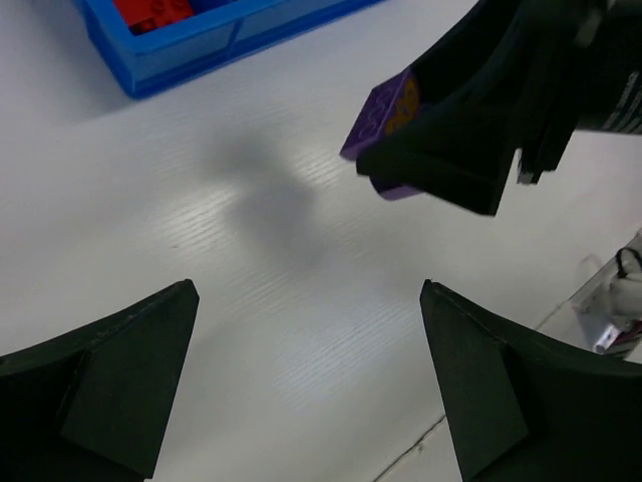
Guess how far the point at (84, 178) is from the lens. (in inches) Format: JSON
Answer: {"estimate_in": 11.2}
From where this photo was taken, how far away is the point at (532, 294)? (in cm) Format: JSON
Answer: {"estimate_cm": 48.0}
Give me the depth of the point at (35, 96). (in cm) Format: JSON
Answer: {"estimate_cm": 27.4}
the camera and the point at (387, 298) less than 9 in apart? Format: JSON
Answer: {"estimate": false}
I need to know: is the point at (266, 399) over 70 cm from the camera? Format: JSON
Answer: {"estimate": false}
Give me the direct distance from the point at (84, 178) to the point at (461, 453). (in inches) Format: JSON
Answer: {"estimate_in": 11.6}
